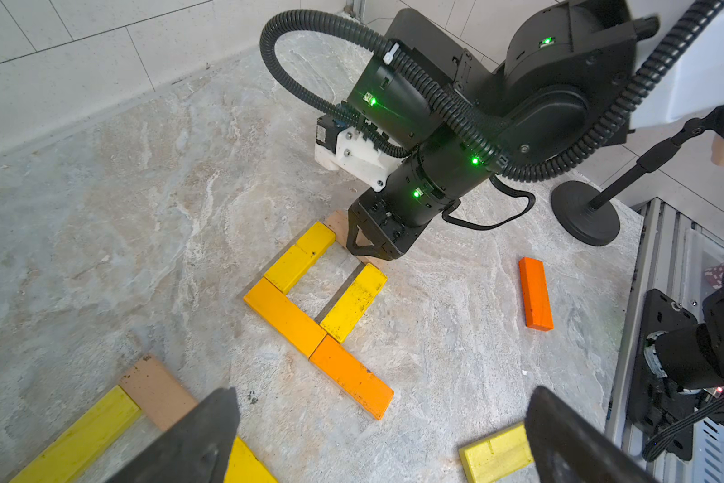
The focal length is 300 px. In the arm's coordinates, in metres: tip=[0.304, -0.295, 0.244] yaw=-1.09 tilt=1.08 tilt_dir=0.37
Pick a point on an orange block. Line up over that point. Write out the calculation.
Orange block: pixel (332, 359)
Where the gripper would land: (329, 428)
Gap right in the picture ≈ -0.004 m
Gap up in the picture ≈ 0.054 m
Picture right, in the arm's axes = (cos(yaw), sin(yaw)) = (cos(-1.09), sin(-1.09)) = (0.462, -0.887)
Picture up, in the arm's axes = (-sin(yaw), cos(yaw)) = (0.887, 0.462)
Move = gap right · picture right + gap up · picture up = -0.004 · (0.462, -0.887) + 0.054 · (0.887, 0.462) = (0.046, 0.028) m
Target = tip + move = (0.304, -0.295) + (0.046, 0.028) = (0.350, -0.267) m
Distance to move = √(0.046² + 0.028²) = 0.054 m
Lined up to begin with (within 0.02 m)? 0.054 ≥ 0.02, so no
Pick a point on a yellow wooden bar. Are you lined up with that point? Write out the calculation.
Yellow wooden bar: pixel (498, 455)
Where the gripper would land: (329, 428)
Gap right in the picture ≈ 0.164 m
Gap up in the picture ≈ -0.019 m
Picture right, in the arm's axes = (cos(yaw), sin(yaw)) = (cos(-1.09), sin(-1.09)) = (0.462, -0.887)
Picture up, in the arm's axes = (-sin(yaw), cos(yaw)) = (0.887, 0.462)
Move = gap right · picture right + gap up · picture up = 0.164 · (0.462, -0.887) + (-0.019) · (0.887, 0.462) = (0.059, -0.154) m
Target = tip + move = (0.304, -0.295) + (0.059, -0.154) = (0.363, -0.449) m
Distance to move = √(0.059² + (-0.154)²) = 0.165 m
Lined up (within 0.02 m)? 0.165 ≥ 0.02, so no
